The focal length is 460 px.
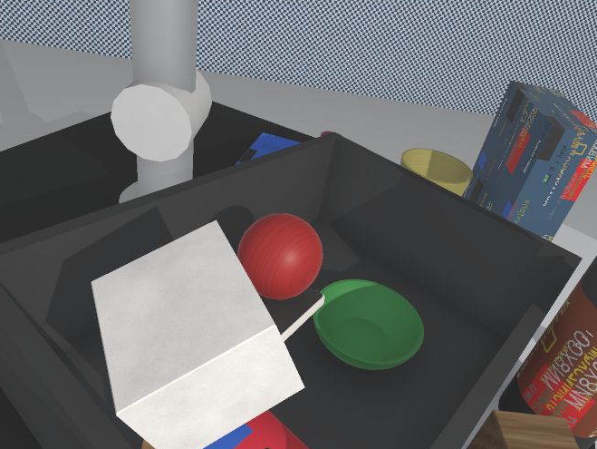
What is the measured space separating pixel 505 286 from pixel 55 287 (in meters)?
0.414

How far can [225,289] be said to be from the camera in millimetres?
252

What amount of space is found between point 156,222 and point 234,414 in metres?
0.200

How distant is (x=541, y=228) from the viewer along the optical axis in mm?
515

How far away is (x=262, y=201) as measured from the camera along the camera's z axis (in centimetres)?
50.5

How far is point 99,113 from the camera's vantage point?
2.402 m

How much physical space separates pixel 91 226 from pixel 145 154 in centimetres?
14.0

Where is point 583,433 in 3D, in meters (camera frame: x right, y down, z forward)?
(0.223, 0.163, 0.355)

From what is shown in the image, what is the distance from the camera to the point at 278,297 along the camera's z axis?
1.258 feet

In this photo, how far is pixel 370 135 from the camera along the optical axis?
2.748m

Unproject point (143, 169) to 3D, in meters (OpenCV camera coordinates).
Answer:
(-0.166, -0.059, 0.503)

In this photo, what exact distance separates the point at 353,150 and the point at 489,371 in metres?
0.312

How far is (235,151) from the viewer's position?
0.751 meters

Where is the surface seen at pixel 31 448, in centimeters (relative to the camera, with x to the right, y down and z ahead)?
(-19.0, 15.9, 33.1)

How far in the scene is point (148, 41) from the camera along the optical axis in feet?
1.390

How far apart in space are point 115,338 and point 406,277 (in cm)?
37.7

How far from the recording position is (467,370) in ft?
1.458
